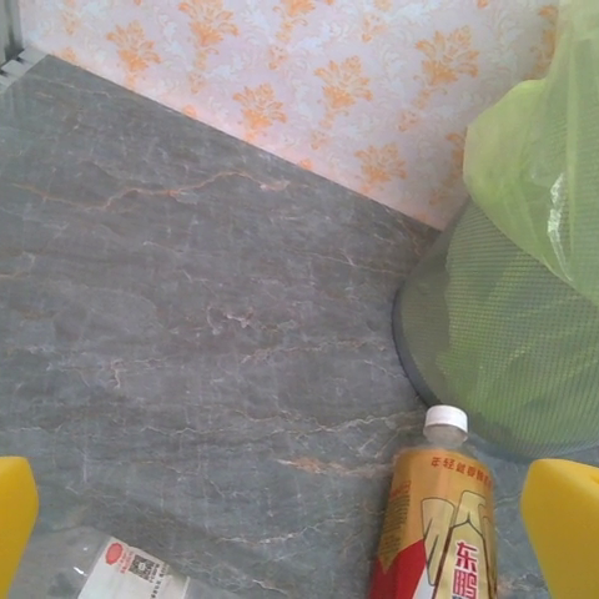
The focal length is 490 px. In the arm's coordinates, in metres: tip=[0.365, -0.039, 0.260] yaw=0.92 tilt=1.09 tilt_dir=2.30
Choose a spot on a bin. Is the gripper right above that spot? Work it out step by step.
Bin: at (553, 312)
Going straight down, the gripper lands at: (151, 577)
Offset right in the picture ≈ 0.225 m
Offset up in the picture ≈ 0.150 m
Picture right, in the arm's axes = (cos(yaw), sin(yaw)) = (cos(0.92), sin(0.92)) = (0.606, 0.796)
Picture up, in the arm's axes = (-sin(yaw), cos(yaw)) = (-0.796, 0.606)
Move = offset right × picture right + offset up × picture up = 0.225 × (0.606, 0.796) + 0.150 × (-0.796, 0.606) = (0.017, 0.270) m
New position = tip + move = (0.365, -0.039) + (0.017, 0.270) = (0.382, 0.231) m
Length of the move = √(0.017² + 0.270²) = 0.271 m
Lined up (within 0.02 m)? 0.271 ≥ 0.02, so no
